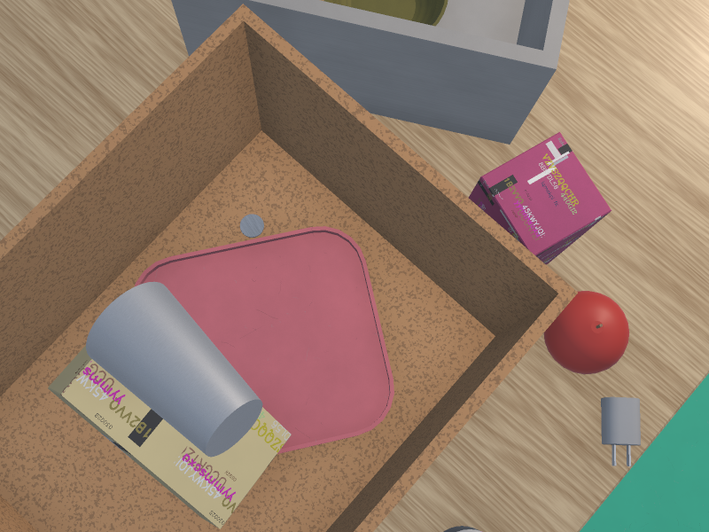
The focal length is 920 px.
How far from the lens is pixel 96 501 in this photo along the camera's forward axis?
77.4 centimetres

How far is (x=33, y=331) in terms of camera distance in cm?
73.8

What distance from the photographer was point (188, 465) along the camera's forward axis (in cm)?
71.0

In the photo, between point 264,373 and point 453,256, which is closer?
point 453,256

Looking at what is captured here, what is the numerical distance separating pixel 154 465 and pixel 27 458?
15.1 cm

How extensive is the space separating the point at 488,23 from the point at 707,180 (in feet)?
0.82

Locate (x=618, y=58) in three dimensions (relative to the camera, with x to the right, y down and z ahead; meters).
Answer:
(0.251, -0.197, 0.878)

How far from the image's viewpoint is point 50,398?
0.79 meters

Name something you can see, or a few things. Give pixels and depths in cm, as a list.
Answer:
- cup [174, 367]: 60.5 cm
- tray [292, 327]: 80.8 cm
- plug [620, 424]: 78.2 cm
- box [542, 198]: 65.5 cm

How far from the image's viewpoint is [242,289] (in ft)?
2.67

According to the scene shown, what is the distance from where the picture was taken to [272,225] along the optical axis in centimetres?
82.8

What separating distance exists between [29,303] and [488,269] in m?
0.34

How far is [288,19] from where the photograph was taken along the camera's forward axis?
27.90 inches

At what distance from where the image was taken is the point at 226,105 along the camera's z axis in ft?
2.38

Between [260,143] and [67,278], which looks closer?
[67,278]

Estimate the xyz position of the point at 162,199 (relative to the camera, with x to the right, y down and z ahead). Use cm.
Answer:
(-15.8, -5.5, 76.2)

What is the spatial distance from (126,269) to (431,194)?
0.32 metres

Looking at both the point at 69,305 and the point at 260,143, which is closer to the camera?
the point at 69,305
